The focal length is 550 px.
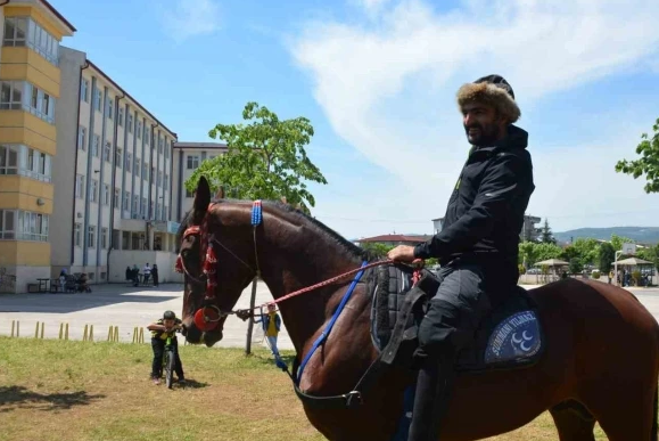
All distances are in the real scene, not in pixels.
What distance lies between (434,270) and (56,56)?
1531 inches

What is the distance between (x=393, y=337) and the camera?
310 centimetres

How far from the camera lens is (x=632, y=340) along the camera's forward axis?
140 inches

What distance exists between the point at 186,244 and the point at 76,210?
1591 inches

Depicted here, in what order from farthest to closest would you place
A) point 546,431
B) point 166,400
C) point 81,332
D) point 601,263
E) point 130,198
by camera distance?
point 601,263 > point 130,198 > point 81,332 > point 166,400 > point 546,431

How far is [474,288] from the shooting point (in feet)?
10.1

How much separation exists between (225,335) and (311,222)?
15.5 m

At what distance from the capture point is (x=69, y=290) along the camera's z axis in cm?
3521

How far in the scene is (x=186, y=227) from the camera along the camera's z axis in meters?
3.75

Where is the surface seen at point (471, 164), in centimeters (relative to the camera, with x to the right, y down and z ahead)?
(87, -34, 331)

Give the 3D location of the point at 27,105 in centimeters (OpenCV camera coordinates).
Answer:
(-1716, -653, 3276)

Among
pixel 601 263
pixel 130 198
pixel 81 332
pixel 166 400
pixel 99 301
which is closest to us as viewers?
pixel 166 400

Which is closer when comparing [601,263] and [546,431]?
[546,431]

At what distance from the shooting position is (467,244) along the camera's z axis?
307 centimetres

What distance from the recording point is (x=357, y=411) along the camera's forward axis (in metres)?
3.12

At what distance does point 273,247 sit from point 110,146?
4738cm

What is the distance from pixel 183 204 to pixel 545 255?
4898 cm

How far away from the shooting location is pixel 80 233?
41464 mm

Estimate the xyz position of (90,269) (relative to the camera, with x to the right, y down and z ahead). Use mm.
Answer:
(-18050, 3741, 42771)

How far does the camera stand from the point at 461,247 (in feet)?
10.1

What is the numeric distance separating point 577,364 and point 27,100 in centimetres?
3570

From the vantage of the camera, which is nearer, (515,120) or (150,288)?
(515,120)

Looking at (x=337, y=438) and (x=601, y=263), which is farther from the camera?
(x=601, y=263)
